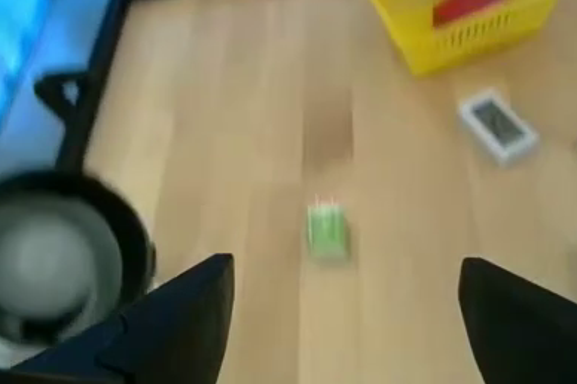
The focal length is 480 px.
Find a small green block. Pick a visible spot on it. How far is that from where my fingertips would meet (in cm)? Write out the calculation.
Where the fingertips would meet: pixel (345, 276), depth ≈ 11.0 cm
Small green block: pixel (329, 231), depth ≈ 36.7 cm
Forward = object depth − fingertip depth = 36.7 − 11.0 = 25.7 cm
Right of the fingertips ≈ 1.2 cm
Down from the fingertips ≈ 1.1 cm
Distance = √(forward² + right² + down²) = √(25.7² + 1.2² + 1.1²) = 25.8 cm
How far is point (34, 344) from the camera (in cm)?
25.2
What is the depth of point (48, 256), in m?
0.278
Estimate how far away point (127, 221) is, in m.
0.313
